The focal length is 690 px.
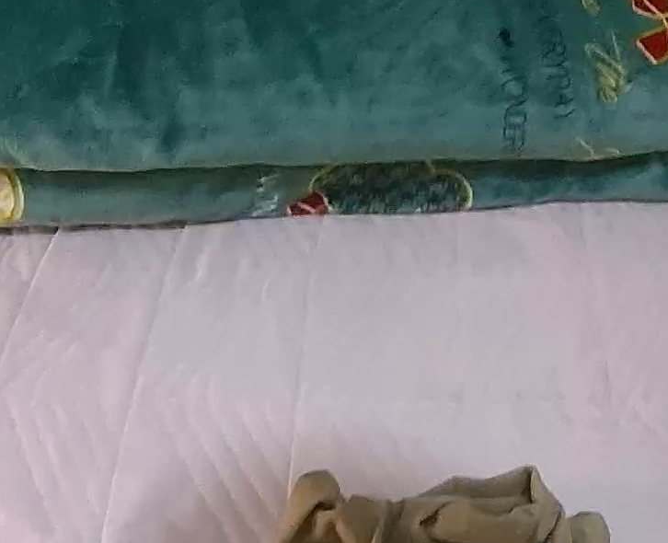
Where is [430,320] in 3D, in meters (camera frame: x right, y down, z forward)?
(0.084, 0.042, 0.602)

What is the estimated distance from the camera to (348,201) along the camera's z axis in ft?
2.228

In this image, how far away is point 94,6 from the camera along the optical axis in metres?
0.554

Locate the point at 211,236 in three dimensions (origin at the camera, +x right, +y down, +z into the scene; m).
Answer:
(-0.119, -0.035, 0.665)

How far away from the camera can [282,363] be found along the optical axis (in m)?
0.565

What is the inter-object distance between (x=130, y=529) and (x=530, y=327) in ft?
1.244

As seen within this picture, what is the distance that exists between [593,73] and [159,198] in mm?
423

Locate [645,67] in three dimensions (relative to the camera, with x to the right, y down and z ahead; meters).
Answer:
(0.299, -0.211, 0.610)

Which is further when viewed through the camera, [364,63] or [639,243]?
[639,243]

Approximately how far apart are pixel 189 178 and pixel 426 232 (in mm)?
233

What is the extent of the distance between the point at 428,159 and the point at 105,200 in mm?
303

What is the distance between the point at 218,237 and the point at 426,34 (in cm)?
27.2

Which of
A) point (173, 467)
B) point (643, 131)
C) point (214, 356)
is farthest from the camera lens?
point (643, 131)

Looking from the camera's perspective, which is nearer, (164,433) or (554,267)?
(164,433)

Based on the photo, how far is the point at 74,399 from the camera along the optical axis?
534mm

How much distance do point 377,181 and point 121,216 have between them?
0.248 metres

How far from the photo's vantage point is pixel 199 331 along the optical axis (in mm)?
585

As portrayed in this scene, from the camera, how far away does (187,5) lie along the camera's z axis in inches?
22.39

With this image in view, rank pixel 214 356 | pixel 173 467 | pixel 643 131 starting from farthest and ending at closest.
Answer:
pixel 643 131, pixel 214 356, pixel 173 467

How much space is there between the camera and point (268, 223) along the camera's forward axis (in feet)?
2.224

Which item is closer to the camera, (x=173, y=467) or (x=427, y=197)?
(x=173, y=467)

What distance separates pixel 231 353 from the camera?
0.570 meters

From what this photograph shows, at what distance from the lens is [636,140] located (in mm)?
644
